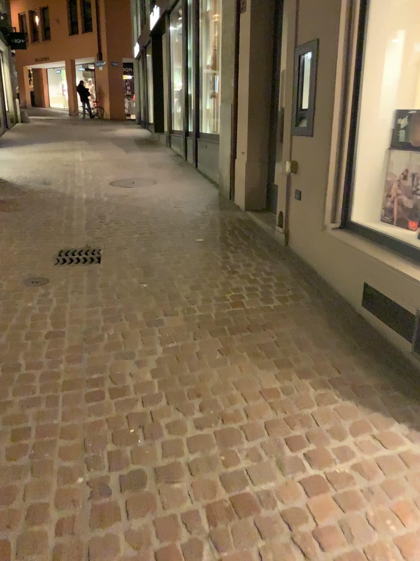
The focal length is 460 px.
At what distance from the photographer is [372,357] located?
240 centimetres

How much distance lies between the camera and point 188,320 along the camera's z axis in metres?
2.83

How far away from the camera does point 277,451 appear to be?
179 centimetres

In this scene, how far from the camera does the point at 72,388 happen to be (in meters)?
2.19

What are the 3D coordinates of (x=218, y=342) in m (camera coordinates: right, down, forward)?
(0.05, 0.38, 2.58)

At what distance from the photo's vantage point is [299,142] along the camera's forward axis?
146 inches

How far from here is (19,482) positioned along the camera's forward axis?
166 centimetres

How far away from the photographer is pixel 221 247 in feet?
13.3

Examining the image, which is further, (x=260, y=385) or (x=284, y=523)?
(x=260, y=385)

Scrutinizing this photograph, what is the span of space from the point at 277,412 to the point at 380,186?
6.48ft

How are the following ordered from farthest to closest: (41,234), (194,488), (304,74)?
1. (41,234)
2. (304,74)
3. (194,488)

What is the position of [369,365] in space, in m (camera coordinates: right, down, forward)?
(0.80, 0.46, 2.32)

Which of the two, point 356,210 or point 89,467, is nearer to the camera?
point 89,467

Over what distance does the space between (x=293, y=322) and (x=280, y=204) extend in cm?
165

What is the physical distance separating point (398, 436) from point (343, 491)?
1.29ft

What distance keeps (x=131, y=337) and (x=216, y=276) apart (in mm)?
1031

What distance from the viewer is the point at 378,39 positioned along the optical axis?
3020 millimetres

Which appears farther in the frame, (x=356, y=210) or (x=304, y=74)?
(x=304, y=74)

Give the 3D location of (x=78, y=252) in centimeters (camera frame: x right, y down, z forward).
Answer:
(-112, -19, 399)

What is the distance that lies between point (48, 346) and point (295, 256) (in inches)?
83.8

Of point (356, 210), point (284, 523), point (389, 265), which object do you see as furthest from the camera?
point (356, 210)

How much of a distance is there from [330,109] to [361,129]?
253mm

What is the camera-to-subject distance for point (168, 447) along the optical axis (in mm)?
1831
